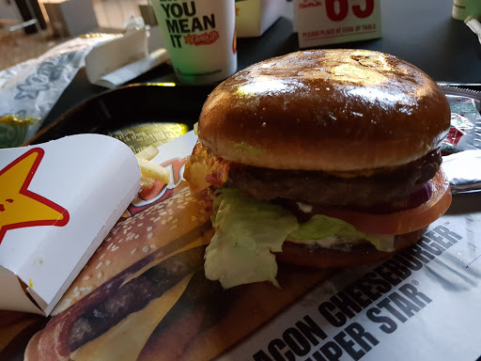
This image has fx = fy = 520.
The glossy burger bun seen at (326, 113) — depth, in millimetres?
213 millimetres
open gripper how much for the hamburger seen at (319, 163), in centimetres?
11.2 centimetres
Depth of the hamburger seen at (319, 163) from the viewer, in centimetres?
21.4 centimetres
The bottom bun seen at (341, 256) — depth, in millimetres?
238 millimetres
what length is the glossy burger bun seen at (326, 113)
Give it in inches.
4.1 inches
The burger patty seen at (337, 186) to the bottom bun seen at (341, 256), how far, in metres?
0.037 metres
